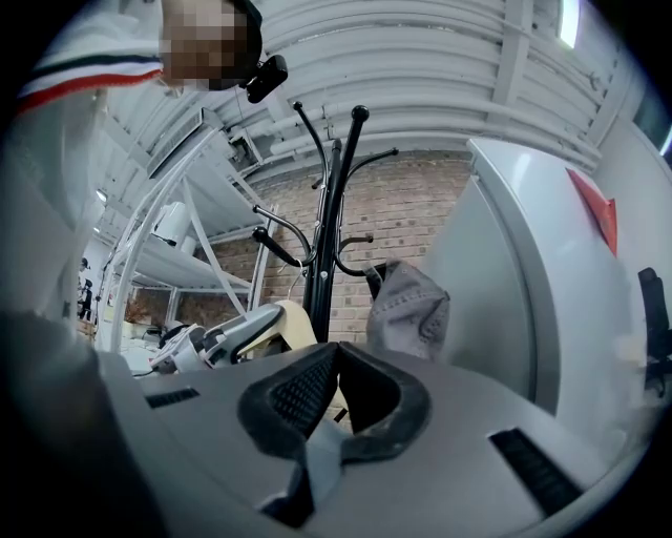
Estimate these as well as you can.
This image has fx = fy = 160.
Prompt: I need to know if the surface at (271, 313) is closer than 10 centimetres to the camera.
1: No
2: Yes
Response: 1: No

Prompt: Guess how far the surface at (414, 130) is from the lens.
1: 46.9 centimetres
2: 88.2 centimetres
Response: 2: 88.2 centimetres

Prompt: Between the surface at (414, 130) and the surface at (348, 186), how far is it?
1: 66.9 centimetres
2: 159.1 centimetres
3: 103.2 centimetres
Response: 1: 66.9 centimetres

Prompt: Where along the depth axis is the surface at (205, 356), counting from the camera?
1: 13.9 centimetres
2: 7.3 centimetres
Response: 1: 13.9 centimetres

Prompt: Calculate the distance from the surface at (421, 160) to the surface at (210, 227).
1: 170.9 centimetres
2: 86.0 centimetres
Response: 1: 170.9 centimetres

